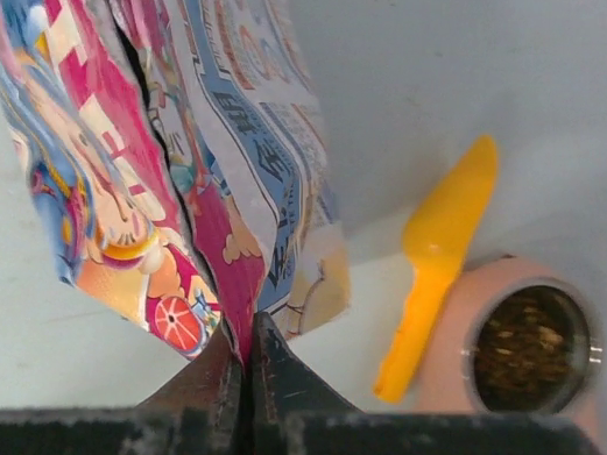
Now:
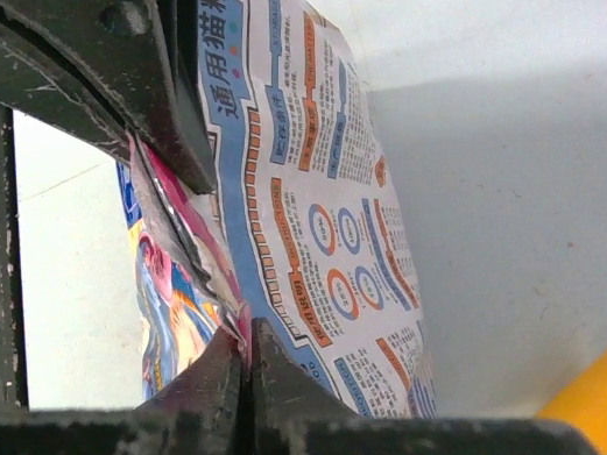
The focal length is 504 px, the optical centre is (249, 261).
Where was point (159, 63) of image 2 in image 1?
moved
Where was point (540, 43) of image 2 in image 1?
out of view
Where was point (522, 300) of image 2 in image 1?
[398, 110]
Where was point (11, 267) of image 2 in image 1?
out of view
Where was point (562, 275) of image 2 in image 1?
[432, 84]
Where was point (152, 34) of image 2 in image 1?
out of view
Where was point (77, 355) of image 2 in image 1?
out of view
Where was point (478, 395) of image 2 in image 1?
[362, 203]
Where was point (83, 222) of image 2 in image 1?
out of view
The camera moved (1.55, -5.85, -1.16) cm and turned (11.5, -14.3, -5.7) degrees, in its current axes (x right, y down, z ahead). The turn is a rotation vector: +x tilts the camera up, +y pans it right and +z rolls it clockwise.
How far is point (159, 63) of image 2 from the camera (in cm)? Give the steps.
Same point in image 1: it moved, so can't triangulate
Depth ~ 9.2 cm
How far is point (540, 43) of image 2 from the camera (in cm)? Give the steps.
Same point in image 1: out of view, so can't triangulate
Depth ~ 42.2 cm
